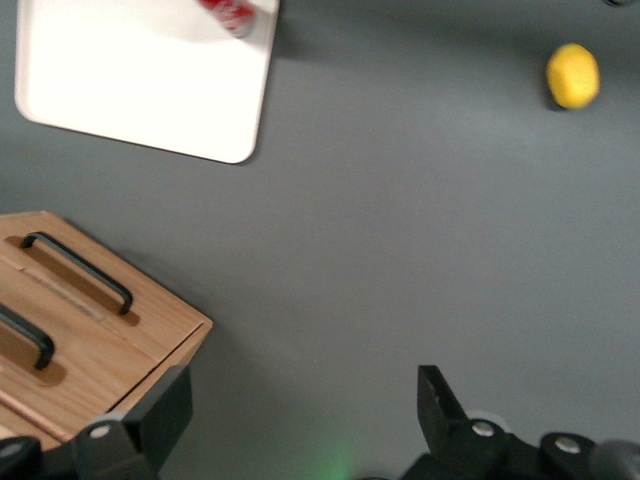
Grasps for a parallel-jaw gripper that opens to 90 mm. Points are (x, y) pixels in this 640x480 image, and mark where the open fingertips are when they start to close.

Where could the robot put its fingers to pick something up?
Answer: [[537, 83], [598, 68]]

